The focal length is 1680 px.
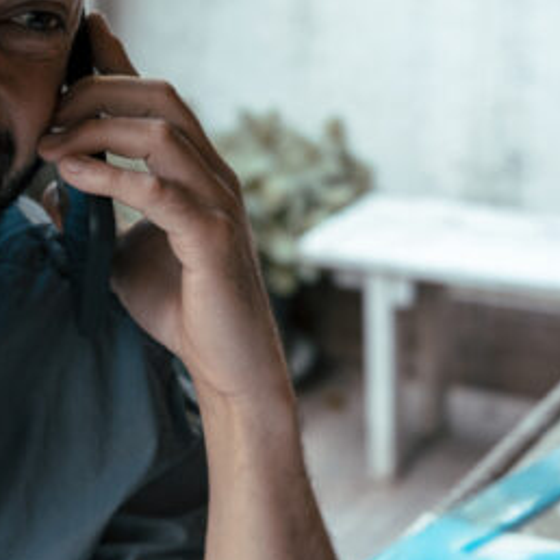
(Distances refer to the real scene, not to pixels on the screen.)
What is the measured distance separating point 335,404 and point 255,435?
287 centimetres

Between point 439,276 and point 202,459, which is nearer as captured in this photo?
point 202,459

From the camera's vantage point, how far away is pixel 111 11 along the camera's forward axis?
4665 millimetres

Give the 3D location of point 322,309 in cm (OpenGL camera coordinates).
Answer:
(11, -8, -435)

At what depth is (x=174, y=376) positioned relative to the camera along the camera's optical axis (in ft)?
4.51

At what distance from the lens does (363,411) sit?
408 centimetres

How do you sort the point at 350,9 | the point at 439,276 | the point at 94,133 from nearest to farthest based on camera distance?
the point at 94,133
the point at 439,276
the point at 350,9

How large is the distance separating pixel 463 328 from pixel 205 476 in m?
2.87

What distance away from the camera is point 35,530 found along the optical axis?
128cm

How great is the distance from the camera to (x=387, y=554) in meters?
1.60

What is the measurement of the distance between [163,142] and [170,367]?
8.3 inches

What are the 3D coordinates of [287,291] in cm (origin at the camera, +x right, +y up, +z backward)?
(2, -3, -402)

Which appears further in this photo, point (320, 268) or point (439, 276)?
point (320, 268)

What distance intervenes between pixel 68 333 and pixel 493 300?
288 centimetres

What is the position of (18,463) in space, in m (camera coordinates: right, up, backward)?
(-0.20, -0.14, -1.29)

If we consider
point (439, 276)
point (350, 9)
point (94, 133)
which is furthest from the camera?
point (350, 9)

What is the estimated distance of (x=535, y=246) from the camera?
362 centimetres

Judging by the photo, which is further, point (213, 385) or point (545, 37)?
point (545, 37)

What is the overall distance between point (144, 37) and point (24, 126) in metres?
3.48

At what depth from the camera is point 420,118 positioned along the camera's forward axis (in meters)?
4.20

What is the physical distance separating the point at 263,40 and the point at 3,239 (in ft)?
10.2

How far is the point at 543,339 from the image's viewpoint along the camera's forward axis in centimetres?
408

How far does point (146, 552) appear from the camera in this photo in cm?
131
